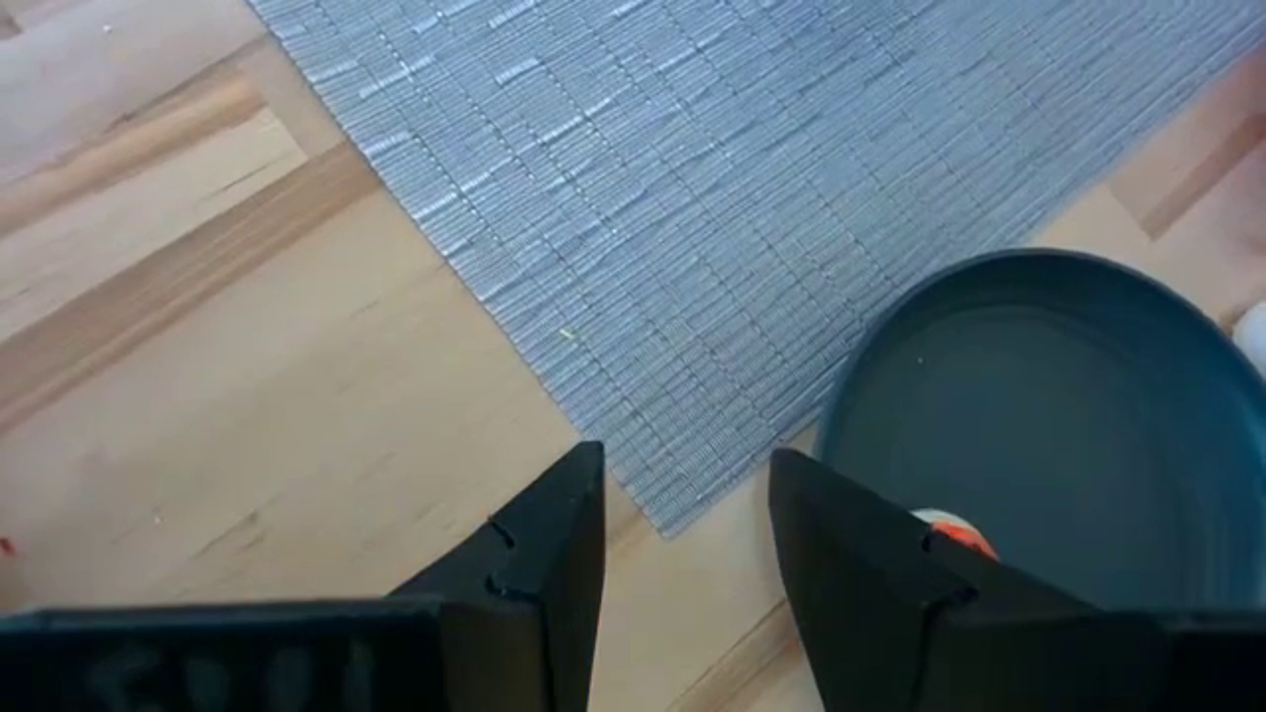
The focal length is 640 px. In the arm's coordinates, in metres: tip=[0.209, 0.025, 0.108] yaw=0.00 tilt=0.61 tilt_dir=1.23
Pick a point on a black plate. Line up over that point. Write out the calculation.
Black plate: pixel (1049, 404)
Going straight down, the gripper lands at: (592, 489)
Offset right in the image ≈ 0.184 m
Offset up in the image ≈ 0.034 m
Image right, in the arm's axes = (cos(yaw), sin(yaw)) = (cos(0.00), sin(0.00)) = (1.000, 0.000)
Image up, in the arm's axes = (-sin(yaw), cos(yaw)) = (0.000, 1.000)
Move = offset right × image right + offset up × image up = 0.184 × (1.000, 0.000) + 0.034 × (0.000, 1.000) = (0.184, 0.034) m
New position = tip + move = (0.209, 0.025) + (0.184, 0.034) = (0.393, 0.059) m
Distance to move = √(0.184² + 0.034²) = 0.187 m
Lined up before the move (within 0.02 m)? 0.187 ≥ 0.02, so no
